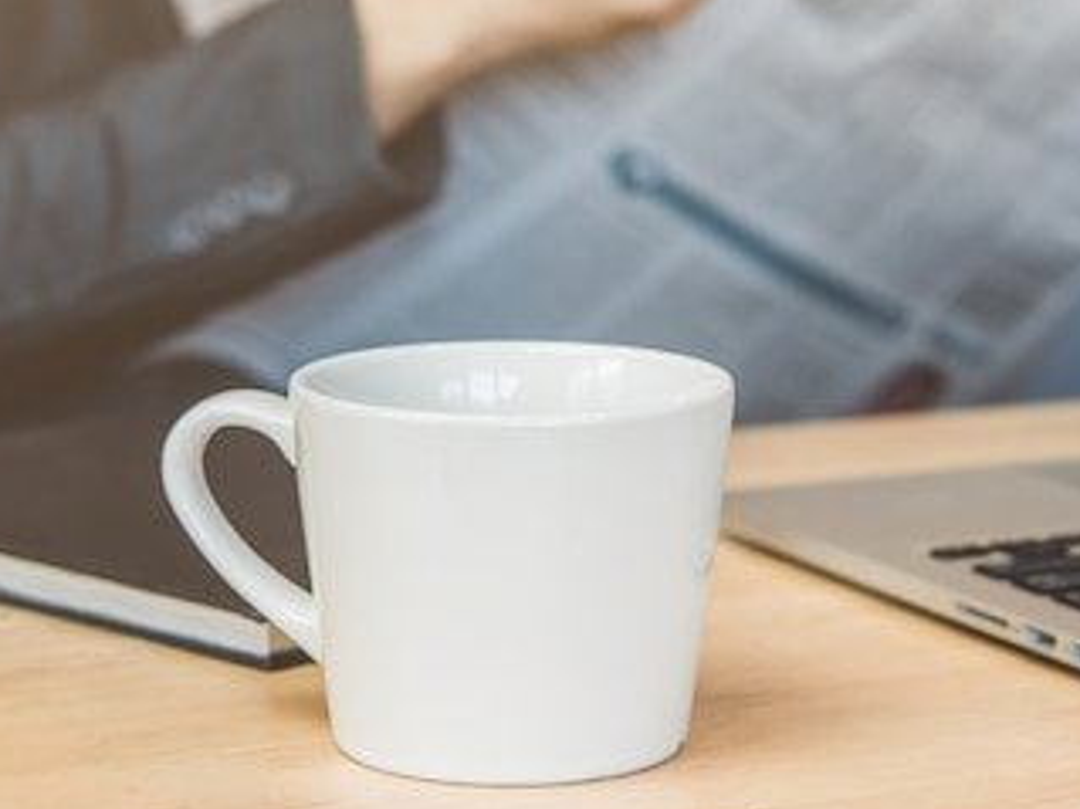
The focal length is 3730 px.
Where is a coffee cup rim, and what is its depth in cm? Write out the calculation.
Position in the image: (665, 404)
Edge pixels: (289, 380), (732, 384)
Size in pixels = √((732 − 289)² + (384 − 380)²) = 443 px
Physical size ≈ 9.3 cm
Depth = focal length × physical size ÷ size in pixels = 3730 × 9.3 ÷ 443 = 78.3 cm
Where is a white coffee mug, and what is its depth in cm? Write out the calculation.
Position in the image: (489, 546)
Edge pixels: (164, 458), (699, 607)
Size in pixels = √((699 − 164)² + (607 − 458)²) = 555 px
Physical size ≈ 11.4 cm
Depth = focal length × physical size ÷ size in pixels = 3730 × 11.4 ÷ 555 = 76.6 cm
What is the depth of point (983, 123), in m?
1.281
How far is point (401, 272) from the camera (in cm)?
120.0
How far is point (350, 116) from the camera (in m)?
1.158
